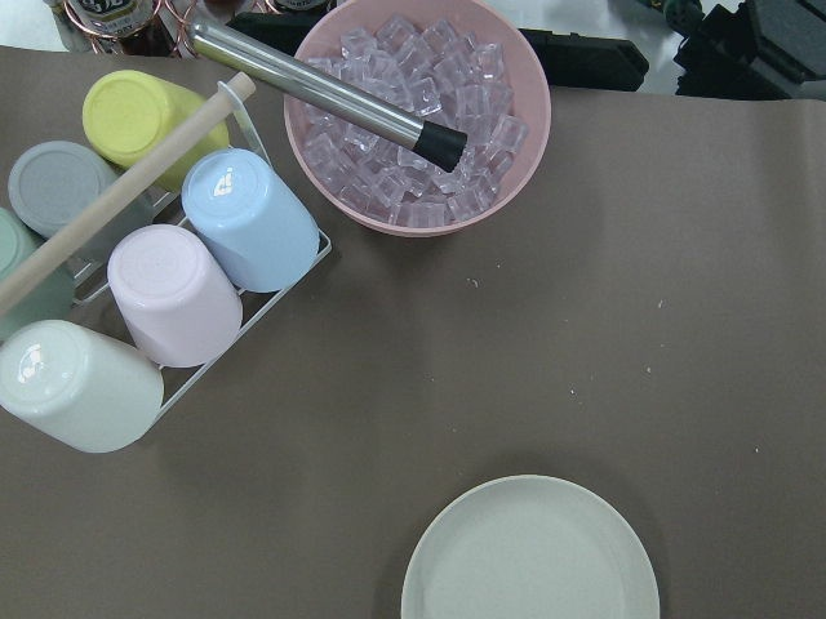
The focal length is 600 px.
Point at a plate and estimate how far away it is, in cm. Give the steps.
Position in the image: (529, 547)
Edges: (416, 547), (643, 547)
Span in pixels = 643 - 416 = 227 px
Physical span ≈ 17.7 cm
Depth = focal length × physical span / span in pixels = 600 × 17.7 / 227 = 46.8 cm
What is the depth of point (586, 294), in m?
0.526
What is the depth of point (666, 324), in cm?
52.6
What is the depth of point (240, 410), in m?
0.490
